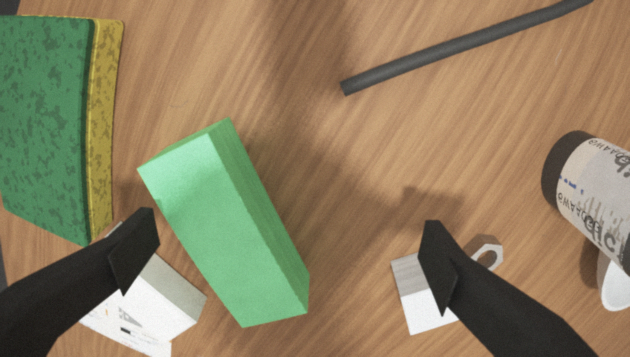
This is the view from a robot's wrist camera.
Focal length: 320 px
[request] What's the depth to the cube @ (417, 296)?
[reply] I'd say 13.3 cm.
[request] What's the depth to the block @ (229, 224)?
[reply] I'd say 12.1 cm.
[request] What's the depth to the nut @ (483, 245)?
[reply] I'd say 14.5 cm.
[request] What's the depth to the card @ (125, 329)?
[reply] I'd say 19.2 cm.
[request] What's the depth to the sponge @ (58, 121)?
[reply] I'd say 10.6 cm.
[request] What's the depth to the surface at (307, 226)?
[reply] I'd say 15.4 cm.
